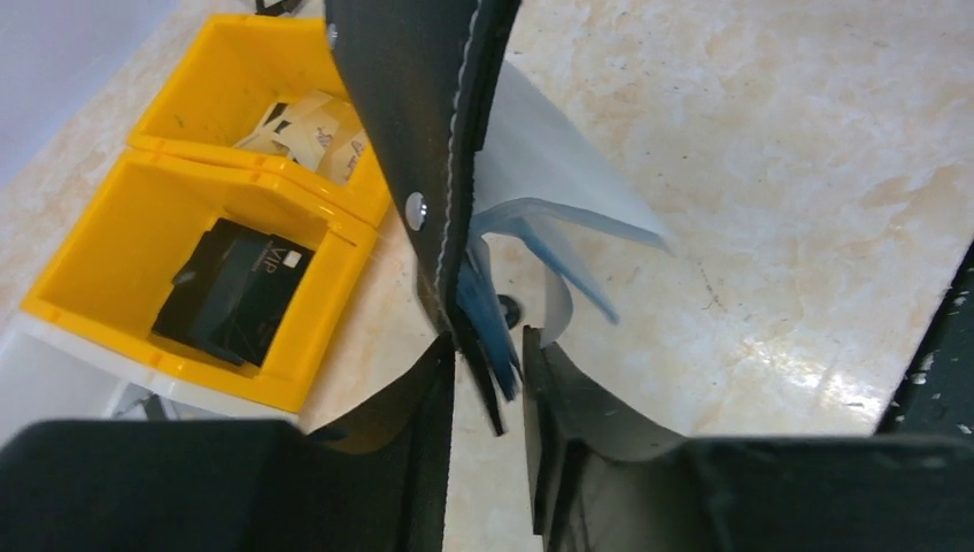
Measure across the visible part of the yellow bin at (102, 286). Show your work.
Real size ≈ 11.9 cm
Edges: (156, 368), (244, 171)
Apparent size = √((244 - 156)² + (368 - 171)²) = 216 px
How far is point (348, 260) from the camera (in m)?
0.303
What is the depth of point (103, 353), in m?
0.266
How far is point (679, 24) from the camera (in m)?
0.351
